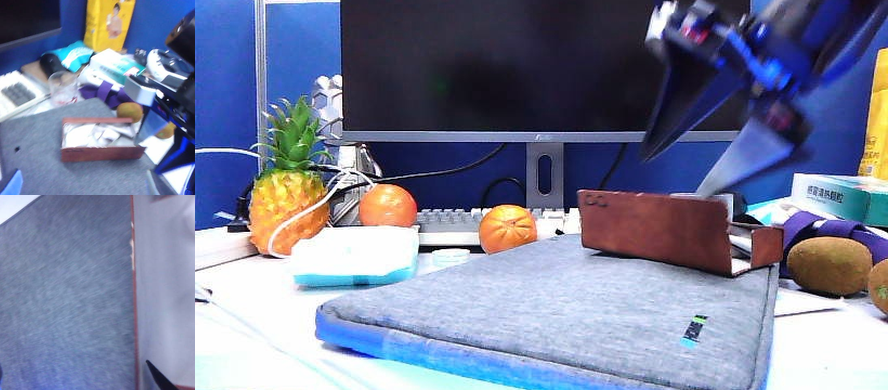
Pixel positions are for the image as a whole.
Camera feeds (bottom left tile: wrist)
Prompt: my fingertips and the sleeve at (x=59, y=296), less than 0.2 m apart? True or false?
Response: True

